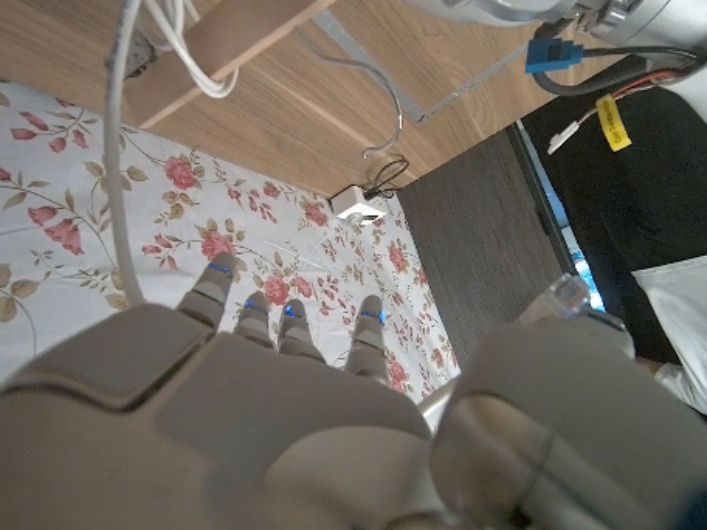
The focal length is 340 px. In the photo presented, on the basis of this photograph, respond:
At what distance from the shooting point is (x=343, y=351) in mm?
635

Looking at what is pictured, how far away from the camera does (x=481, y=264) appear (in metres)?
1.97

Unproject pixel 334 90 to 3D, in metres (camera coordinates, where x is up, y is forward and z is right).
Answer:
(0.238, 0.523, -0.031)

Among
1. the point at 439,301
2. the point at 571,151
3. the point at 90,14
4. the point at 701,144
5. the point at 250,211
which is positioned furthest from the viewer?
the point at 439,301

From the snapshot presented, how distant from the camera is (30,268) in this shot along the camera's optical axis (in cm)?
31.7

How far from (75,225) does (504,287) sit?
6.309 ft

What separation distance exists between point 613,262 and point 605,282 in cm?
10.6

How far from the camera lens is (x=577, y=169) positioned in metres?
1.73

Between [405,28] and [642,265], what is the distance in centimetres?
153.7

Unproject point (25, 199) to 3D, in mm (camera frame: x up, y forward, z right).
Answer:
(62, 335, -335)

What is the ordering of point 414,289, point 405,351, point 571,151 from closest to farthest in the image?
point 405,351
point 414,289
point 571,151

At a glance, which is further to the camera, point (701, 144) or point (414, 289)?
point (701, 144)

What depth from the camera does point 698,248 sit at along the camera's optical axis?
1294 mm

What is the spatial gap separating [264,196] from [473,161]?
1.74m

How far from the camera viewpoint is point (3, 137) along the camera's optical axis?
340mm

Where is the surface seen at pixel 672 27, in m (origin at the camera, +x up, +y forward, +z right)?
(0.109, 0.187, 0.157)

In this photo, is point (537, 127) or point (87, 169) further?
point (537, 127)

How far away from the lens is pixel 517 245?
6.341 feet

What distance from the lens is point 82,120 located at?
41.1 centimetres

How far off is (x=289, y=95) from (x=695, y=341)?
1.73 metres

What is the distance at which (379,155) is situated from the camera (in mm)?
725

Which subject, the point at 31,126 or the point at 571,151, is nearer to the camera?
the point at 31,126

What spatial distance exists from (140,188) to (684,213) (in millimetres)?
1691
